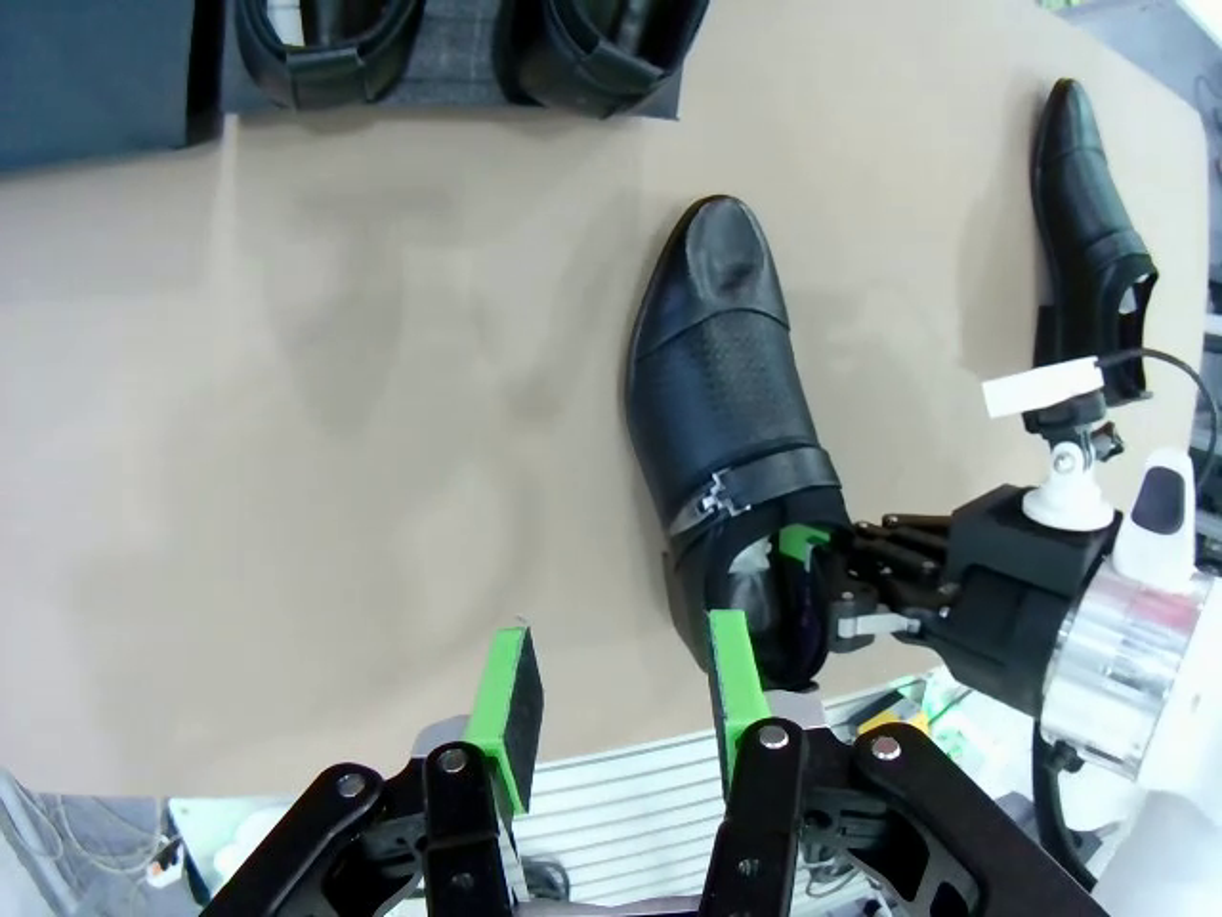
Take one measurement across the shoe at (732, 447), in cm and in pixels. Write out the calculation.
Actual size: about 9.8 cm
Edge pixels: (643, 470), (815, 427)
Size in the image = sqrt((815 - 643)^2 + (470 - 427)^2) = 177 px
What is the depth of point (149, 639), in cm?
34.6
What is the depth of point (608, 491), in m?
0.415
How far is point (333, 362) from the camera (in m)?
0.346
